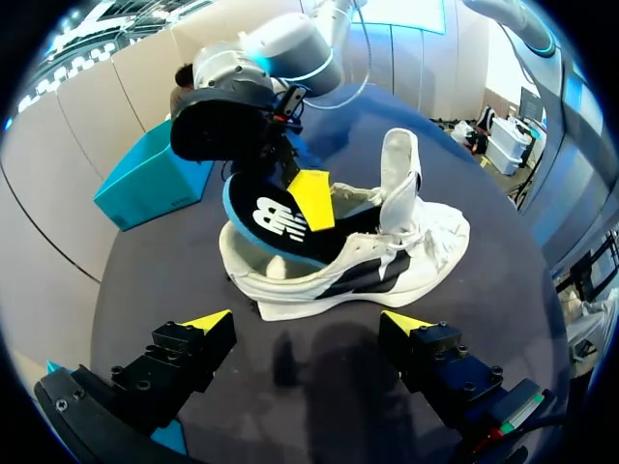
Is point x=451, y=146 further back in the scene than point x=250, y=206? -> yes
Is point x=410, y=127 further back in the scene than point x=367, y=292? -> yes
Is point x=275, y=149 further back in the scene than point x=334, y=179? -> no
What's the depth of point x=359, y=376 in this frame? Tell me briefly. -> The camera sees point x=359, y=376 at a depth of 0.175 m.
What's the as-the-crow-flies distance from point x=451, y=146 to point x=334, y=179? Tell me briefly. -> Straight-line distance, point x=451, y=146 to point x=334, y=179: 0.333 m.
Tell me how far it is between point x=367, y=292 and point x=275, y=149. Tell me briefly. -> From point x=367, y=292 to point x=275, y=149 it is 0.161 m.
